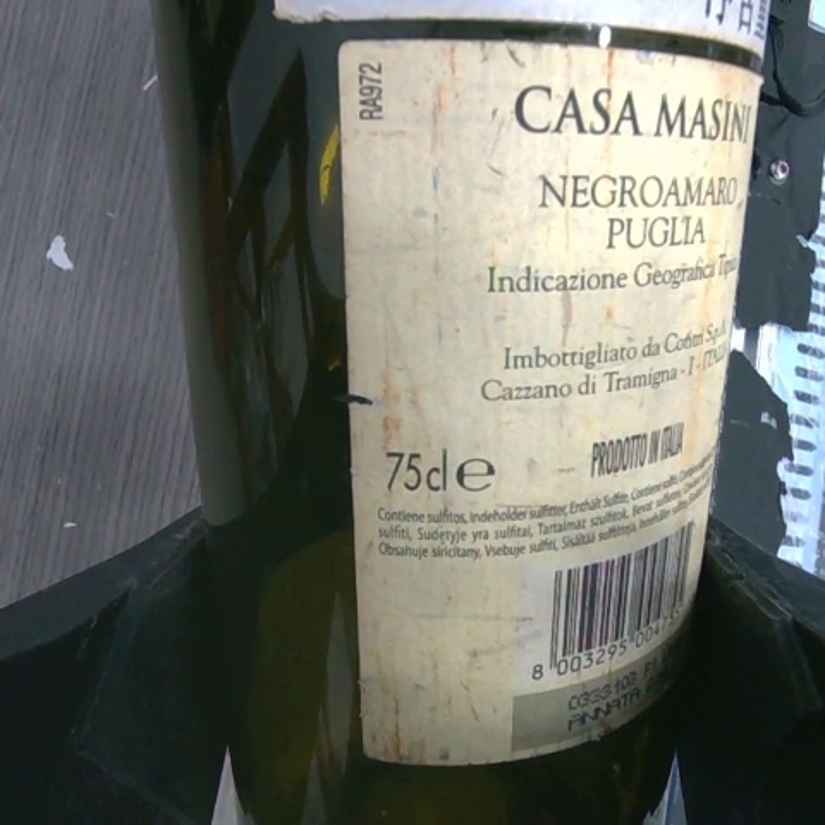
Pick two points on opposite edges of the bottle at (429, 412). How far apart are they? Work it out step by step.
Physical size ≈ 6.3 cm
Opposite edges: (193, 412), (719, 412)
Size in pixels = 719 - 193 = 526 px
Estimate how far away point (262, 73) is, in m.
0.067
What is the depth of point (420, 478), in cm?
7.5
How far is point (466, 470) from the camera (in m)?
0.075
